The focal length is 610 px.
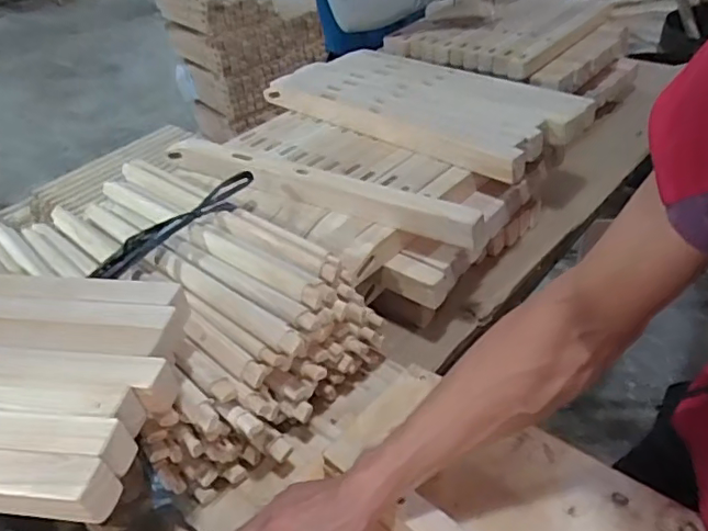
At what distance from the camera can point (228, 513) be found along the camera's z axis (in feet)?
2.150

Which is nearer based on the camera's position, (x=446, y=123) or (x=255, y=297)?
(x=255, y=297)

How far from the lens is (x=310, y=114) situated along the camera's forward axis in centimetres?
107.4

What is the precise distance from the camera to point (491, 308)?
35.29 inches

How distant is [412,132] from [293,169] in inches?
7.97

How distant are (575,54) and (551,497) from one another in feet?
2.974

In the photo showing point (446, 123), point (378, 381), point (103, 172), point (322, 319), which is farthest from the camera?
point (103, 172)

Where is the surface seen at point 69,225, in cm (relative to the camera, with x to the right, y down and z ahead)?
(-37.5, -5.3, 80.8)

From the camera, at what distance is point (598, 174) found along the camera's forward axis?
1149 millimetres

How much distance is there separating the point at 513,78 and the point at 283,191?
0.527 m

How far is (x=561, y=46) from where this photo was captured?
120.3cm

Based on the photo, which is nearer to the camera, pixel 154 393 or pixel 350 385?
pixel 154 393

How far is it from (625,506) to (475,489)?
13.8 cm

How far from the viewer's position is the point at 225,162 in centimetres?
92.9

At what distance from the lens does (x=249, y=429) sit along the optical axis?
23.98 inches

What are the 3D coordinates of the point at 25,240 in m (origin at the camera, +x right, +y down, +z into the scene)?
(-0.414, -0.031, 0.773)

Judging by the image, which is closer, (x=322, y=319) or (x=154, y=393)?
(x=154, y=393)

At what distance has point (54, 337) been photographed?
542mm

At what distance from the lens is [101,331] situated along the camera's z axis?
1.790ft

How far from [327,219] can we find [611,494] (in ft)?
1.551

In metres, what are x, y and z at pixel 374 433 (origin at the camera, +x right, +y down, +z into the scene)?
(0.023, 0.185, 0.673)

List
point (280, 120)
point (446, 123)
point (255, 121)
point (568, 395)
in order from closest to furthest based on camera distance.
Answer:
point (568, 395) < point (446, 123) < point (280, 120) < point (255, 121)

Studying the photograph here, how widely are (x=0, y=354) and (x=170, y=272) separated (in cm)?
23.5
